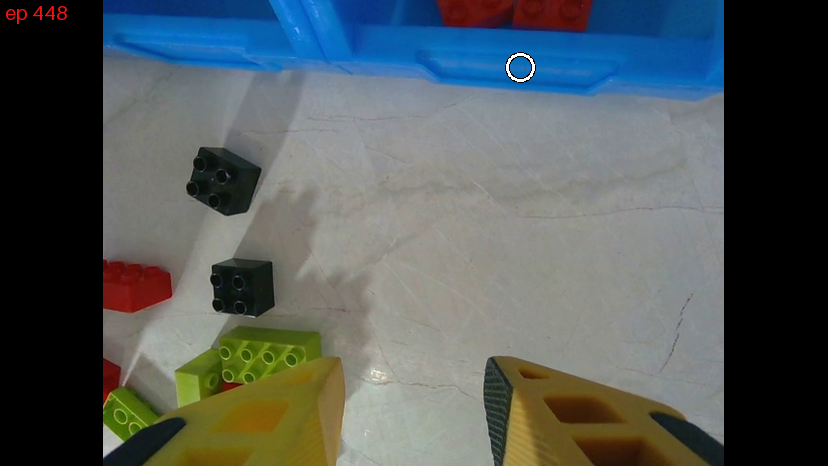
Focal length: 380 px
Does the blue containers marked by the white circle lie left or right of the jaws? right
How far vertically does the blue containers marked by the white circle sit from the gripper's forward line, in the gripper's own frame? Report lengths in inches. 2.6 up
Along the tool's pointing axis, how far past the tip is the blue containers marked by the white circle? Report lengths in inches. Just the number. 3.7
